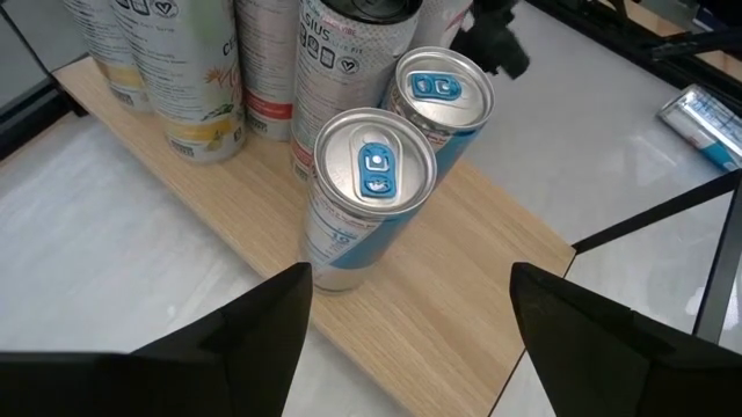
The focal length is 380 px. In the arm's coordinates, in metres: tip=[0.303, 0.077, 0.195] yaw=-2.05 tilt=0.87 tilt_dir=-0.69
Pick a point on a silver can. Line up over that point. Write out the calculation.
Silver can: pixel (356, 34)
Going straight down, the gripper lands at: (322, 361)
Gap right in the image ~ -0.018 m (measured in the arm's xy plane; from this camera angle, the point appears right of the landing spot)
Gap up in the image ~ 0.108 m
Image right, in the arm's axes = (cos(yaw), sin(yaw)) = (cos(-2.05), sin(-2.05)) = (-0.461, -0.887)
Image up, in the arm's axes = (-sin(yaw), cos(yaw)) = (0.887, -0.461)
Move = gap right * image right + gap up * image up = -0.018 * (-0.461, -0.887) + 0.108 * (0.887, -0.461) = (0.104, -0.034) m
Goal = tip + move = (0.303, 0.077) + (0.104, -0.034) = (0.407, 0.043) m
Length of the move = sqrt(0.104**2 + (-0.034)**2) = 0.109 m
Already lined up (within 0.02 m)? 0.109 >= 0.02, so no
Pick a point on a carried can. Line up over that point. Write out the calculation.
Carried can: pixel (442, 93)
Going straight down, the gripper lands at: (322, 361)
Gap right in the image ~ 0.028 m
Gap up in the image ~ 0.101 m
Image right, in the arm's axes = (cos(yaw), sin(yaw)) = (cos(-2.05), sin(-2.05)) = (-0.461, -0.887)
Image up, in the arm's axes = (-sin(yaw), cos(yaw)) = (0.887, -0.461)
Move = gap right * image right + gap up * image up = 0.028 * (-0.461, -0.887) + 0.101 * (0.887, -0.461) = (0.077, -0.071) m
Goal = tip + move = (0.303, 0.077) + (0.077, -0.071) = (0.380, 0.006) m
Length of the move = sqrt(0.077**2 + (-0.071)**2) = 0.105 m
Already lined up (within 0.02 m)? 0.105 >= 0.02, so no
